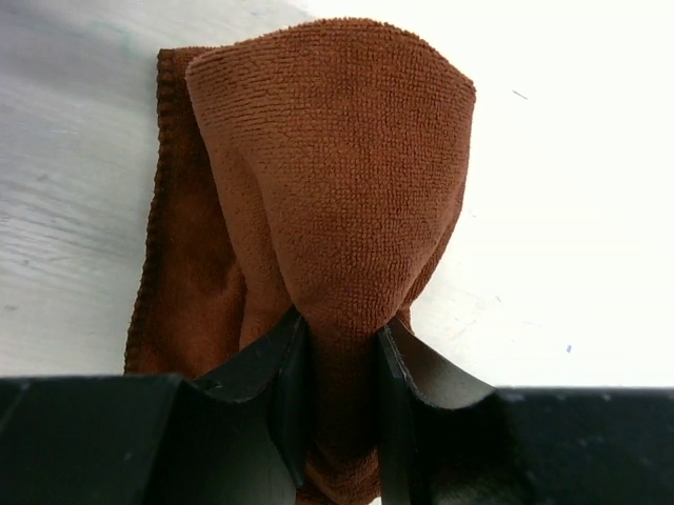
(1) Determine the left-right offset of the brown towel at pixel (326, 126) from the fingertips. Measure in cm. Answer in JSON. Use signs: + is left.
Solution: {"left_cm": 0.3}
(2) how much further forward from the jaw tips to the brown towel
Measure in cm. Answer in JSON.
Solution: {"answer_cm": 1.1}
